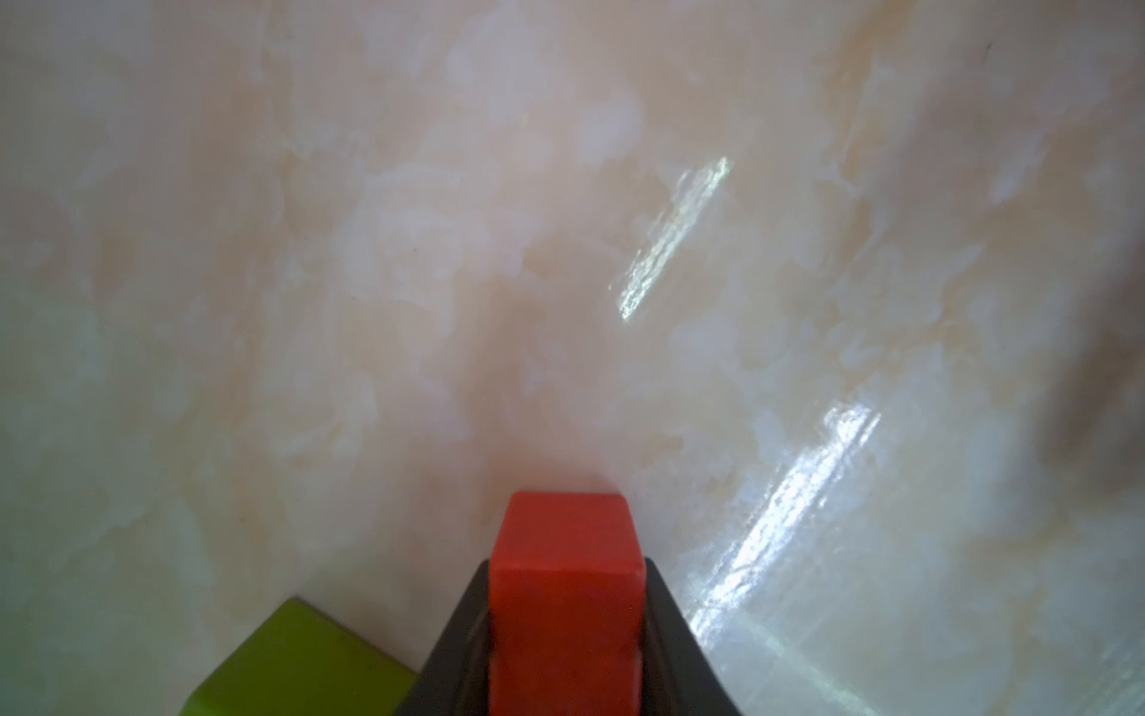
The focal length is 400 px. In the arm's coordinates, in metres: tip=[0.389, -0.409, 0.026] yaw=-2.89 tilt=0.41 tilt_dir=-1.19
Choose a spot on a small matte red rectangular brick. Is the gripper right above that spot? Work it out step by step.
Small matte red rectangular brick: pixel (564, 582)
Spot straight below the gripper: (566, 577)
Error right in the picture ≈ 0.001 m
Error up in the picture ≈ 0.012 m
Picture right, in the arm's axes = (cos(yaw), sin(yaw)) = (cos(-2.89), sin(-2.89)) = (-0.969, -0.249)
Picture up, in the arm's axes = (-sin(yaw), cos(yaw)) = (0.249, -0.969)
Move = error right * picture right + error up * picture up = 0.001 * (-0.969, -0.249) + 0.012 * (0.249, -0.969) = (0.002, -0.012) m
Target = tip + move = (0.389, -0.409) + (0.002, -0.012) = (0.391, -0.421) m
Length of the move = sqrt(0.002^2 + (-0.012)^2) = 0.012 m
Lined up (within 0.02 m)? 0.012 < 0.02, so yes
